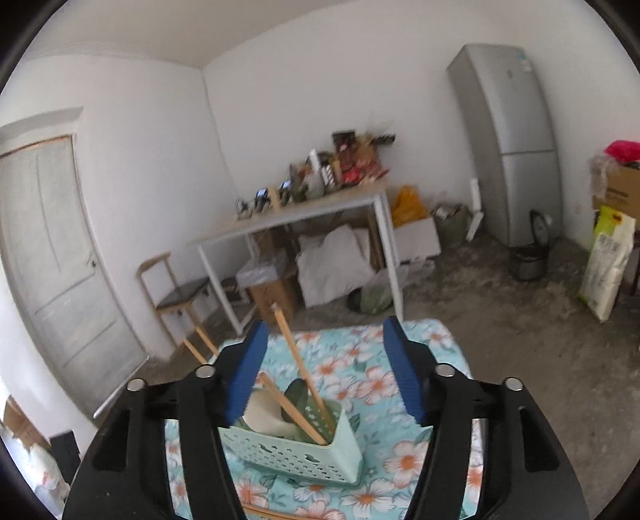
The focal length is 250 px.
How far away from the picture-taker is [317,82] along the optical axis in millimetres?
1923

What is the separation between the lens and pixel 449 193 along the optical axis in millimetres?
2024

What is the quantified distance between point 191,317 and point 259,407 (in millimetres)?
1442

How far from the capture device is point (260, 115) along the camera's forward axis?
2.19 m

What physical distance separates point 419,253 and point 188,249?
194.9 cm

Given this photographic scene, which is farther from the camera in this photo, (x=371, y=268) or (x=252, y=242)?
(x=252, y=242)

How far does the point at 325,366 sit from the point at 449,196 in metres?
2.13

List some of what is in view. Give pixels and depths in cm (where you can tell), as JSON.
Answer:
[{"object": "chopstick", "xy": [300, 360]}, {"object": "basket", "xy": [296, 452], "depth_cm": 19.6}]

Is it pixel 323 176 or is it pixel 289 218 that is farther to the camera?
pixel 323 176

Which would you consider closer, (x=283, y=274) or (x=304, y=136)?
(x=283, y=274)

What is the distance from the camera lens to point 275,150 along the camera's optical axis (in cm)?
230.2

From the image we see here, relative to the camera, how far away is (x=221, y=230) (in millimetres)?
1384

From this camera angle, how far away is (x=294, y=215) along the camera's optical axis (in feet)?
3.84

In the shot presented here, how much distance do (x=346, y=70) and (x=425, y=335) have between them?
241.1 cm

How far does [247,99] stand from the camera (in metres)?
2.14

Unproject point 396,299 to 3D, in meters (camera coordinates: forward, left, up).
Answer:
(1.225, -0.356, -0.186)

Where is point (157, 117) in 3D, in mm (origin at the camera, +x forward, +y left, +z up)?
(1596, 1594, 1378)

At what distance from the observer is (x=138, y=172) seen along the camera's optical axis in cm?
146.6
